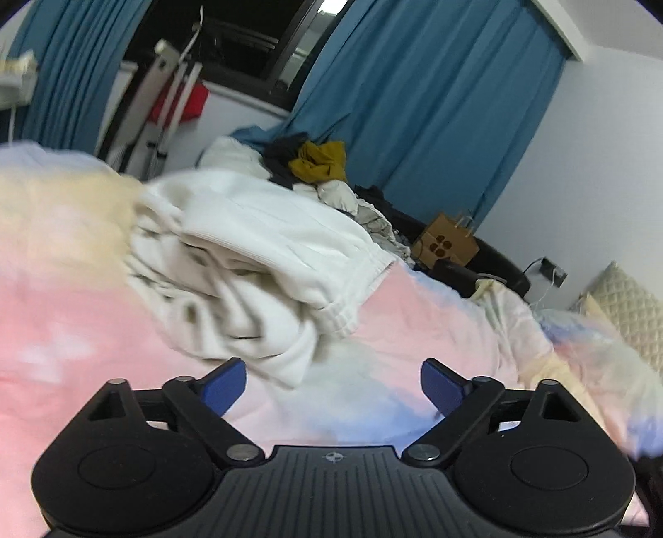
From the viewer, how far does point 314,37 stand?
50.38 inches

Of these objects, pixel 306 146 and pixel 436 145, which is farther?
pixel 436 145

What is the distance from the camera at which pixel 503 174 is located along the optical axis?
1.75 meters

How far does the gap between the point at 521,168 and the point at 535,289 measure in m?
0.89

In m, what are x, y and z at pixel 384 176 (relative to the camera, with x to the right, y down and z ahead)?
(0.275, -0.618, 1.629)

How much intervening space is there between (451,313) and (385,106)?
129.5 cm

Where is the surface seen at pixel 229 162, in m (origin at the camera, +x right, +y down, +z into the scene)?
(-0.365, -0.433, 0.969)

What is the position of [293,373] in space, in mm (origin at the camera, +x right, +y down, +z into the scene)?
(-33, 68, 238)

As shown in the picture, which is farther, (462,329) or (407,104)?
(407,104)

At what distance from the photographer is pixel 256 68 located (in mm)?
1325

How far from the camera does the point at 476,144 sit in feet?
5.29

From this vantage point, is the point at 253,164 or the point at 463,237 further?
the point at 463,237

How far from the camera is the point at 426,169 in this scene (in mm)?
1642

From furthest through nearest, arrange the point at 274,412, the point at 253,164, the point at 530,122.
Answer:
the point at 530,122
the point at 253,164
the point at 274,412

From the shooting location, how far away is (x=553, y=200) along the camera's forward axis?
4.999 ft

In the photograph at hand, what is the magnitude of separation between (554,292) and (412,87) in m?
1.35

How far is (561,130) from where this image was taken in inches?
58.34

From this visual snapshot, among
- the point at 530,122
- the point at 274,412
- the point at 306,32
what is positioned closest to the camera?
the point at 274,412

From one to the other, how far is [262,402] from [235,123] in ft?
4.92

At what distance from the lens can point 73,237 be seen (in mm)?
233

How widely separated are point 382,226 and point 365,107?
687mm

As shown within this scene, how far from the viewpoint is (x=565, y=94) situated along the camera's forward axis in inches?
56.38

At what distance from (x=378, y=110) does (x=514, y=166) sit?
1070 millimetres
